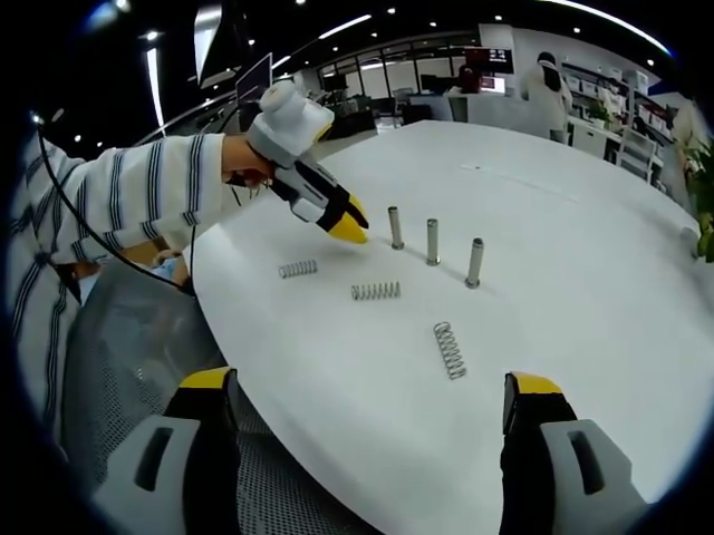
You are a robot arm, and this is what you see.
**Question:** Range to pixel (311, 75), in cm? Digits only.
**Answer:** 412

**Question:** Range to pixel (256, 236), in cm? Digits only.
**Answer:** 42

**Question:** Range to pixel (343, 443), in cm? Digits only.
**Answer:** 15

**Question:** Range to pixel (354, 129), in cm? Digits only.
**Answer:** 425

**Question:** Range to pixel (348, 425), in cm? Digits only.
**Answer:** 16

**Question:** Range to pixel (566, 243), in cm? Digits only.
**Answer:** 25

